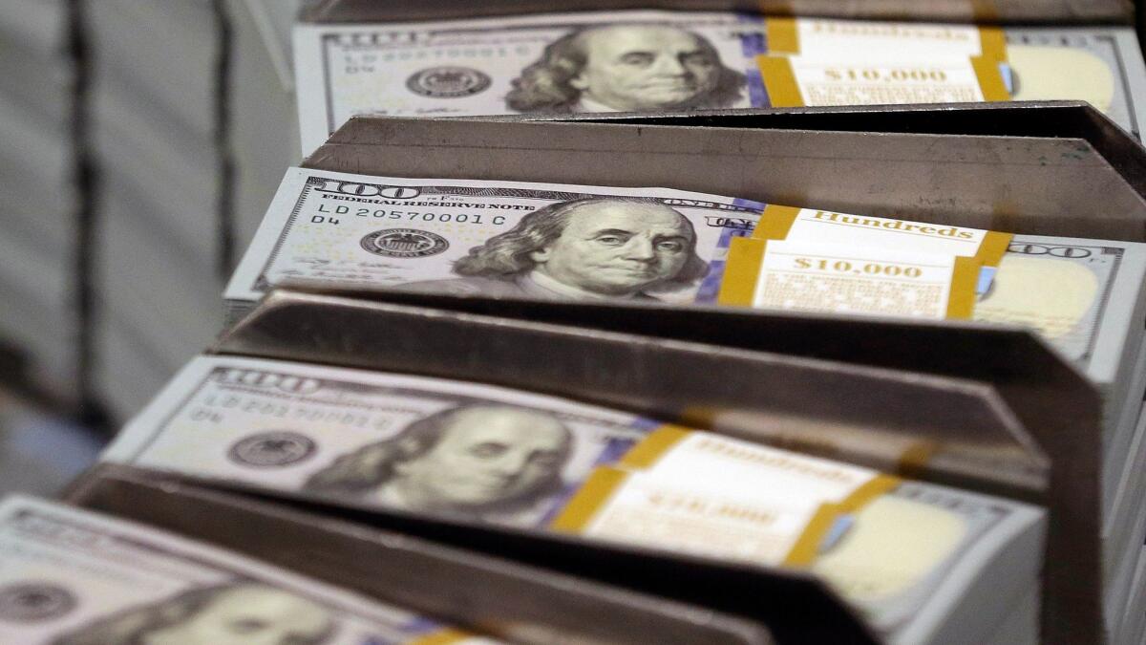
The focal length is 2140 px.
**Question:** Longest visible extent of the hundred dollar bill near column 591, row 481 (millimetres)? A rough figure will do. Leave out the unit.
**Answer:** 152

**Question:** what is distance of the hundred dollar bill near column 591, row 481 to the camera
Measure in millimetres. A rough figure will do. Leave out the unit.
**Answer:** 365

